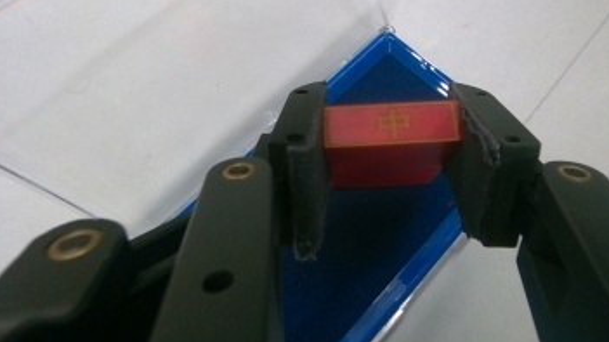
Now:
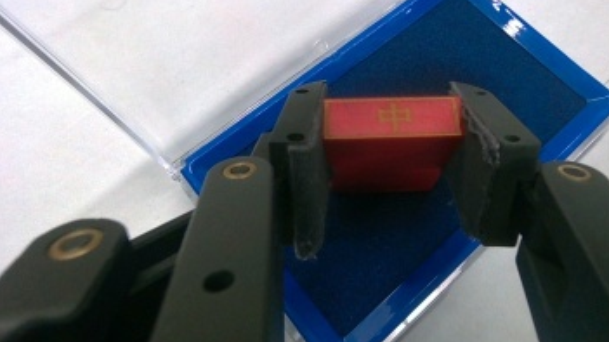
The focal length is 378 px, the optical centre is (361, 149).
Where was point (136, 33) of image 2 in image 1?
[101, 113]
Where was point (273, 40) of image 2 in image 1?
[229, 109]
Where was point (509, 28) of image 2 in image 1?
[435, 85]
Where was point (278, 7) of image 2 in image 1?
[232, 77]
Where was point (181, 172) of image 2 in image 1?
hidden
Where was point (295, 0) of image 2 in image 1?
[247, 69]
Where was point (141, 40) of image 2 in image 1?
[106, 119]
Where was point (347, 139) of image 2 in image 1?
moved
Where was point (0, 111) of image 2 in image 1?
out of view
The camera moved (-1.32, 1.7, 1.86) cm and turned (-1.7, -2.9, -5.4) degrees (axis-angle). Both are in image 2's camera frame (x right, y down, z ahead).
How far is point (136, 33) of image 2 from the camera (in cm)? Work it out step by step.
Match in image 1: (101, 113)
Lens distortion: small
Without the rotation = (101, 113) rotated by (1.7, 2.9, 5.4) degrees = (132, 80)
Disparity in y = 80 − 33 = 47 px
Pixels from centre = 80 − 149 = -69 px
Depth = (focal length × move down − pixels from centre × move ahead) / disparity = (378 × 1.7 − (-69) × 1.86) / 47 = (642.6 − (-128.34)) / 47 = 770.94 / 47 = 16.4 cm
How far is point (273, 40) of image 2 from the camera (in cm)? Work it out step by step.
Match in image 1: (229, 109)
Lens distortion: small
Without the rotation = (229, 109) rotated by (1.7, 2.9, 5.4) degrees = (254, 87)
Disparity in y = 87 − 40 = 47 px
Pixels from centre = 87 − 149 = -62 px
Depth = (focal length × move down − pixels from centre × move ahead) / disparity = (378 × 1.7 − (-62) × 1.86) / 47 = (642.6 − (-115.32)) / 47 = 757.92 / 47 = 16.1 cm
